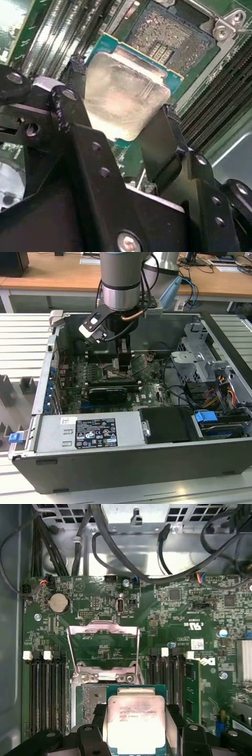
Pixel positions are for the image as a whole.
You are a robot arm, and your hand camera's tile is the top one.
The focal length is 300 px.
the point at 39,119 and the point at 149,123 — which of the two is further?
the point at 149,123

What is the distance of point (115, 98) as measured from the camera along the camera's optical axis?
146 mm

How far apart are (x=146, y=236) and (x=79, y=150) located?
0.03 meters

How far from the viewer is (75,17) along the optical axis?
182 millimetres

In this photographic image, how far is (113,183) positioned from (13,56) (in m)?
0.12

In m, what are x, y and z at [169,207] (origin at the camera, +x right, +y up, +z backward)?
(0.013, -0.024, -0.092)

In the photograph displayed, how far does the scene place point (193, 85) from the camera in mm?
215

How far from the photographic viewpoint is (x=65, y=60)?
7.79 inches

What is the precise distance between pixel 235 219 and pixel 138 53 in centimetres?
7.9

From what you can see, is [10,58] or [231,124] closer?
[10,58]

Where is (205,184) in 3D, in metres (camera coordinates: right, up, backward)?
(0.027, -0.020, -0.105)

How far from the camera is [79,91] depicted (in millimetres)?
123

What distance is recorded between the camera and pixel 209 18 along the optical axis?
7.42 inches

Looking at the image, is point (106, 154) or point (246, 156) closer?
point (106, 154)

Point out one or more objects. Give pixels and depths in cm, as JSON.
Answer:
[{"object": "cpu", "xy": [126, 91], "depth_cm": 14.4}]

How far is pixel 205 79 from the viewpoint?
0.702 feet

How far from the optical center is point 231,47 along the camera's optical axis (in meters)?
0.20
